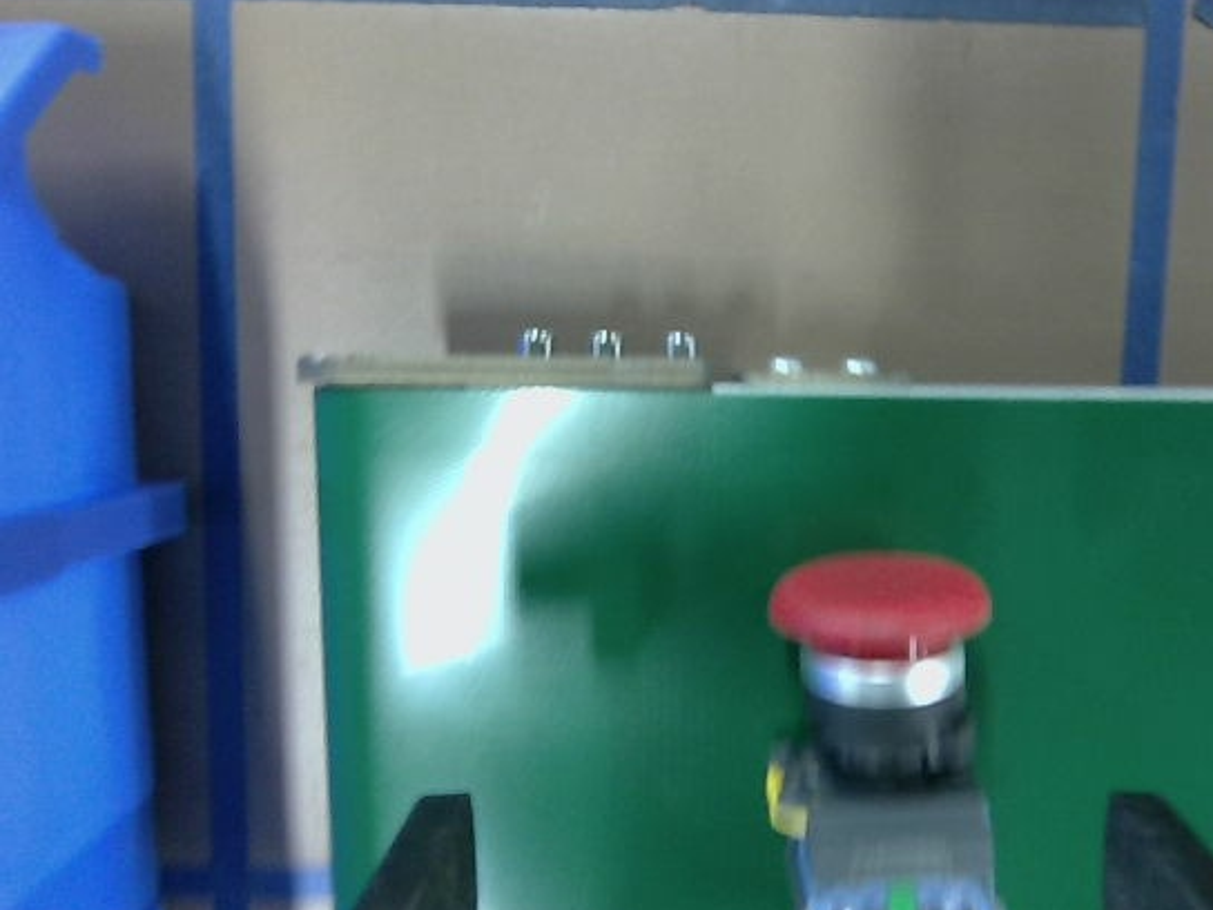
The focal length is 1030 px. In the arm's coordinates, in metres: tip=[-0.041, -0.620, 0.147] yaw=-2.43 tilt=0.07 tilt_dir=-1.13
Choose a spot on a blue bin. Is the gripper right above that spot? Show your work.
Blue bin: at (76, 779)
Going straight down, the gripper lands at: (777, 708)
Gap right in the picture ≈ -0.164 m
Gap up in the picture ≈ -0.021 m
Picture right, in the arm's axes = (cos(yaw), sin(yaw)) = (cos(-2.43), sin(-2.43)) = (-0.757, -0.653)
Picture up, in the arm's axes = (-sin(yaw), cos(yaw)) = (0.653, -0.757)
Move = gap right × picture right + gap up × picture up = -0.164 × (-0.757, -0.653) + (-0.021) × (0.653, -0.757) = (0.110, 0.123) m
New position = tip + move = (-0.041, -0.620) + (0.110, 0.123) = (0.069, -0.497) m
Distance to move = √(0.110² + 0.123²) = 0.165 m
Lined up (within 0.02 m)? 0.165 ≥ 0.02, so no
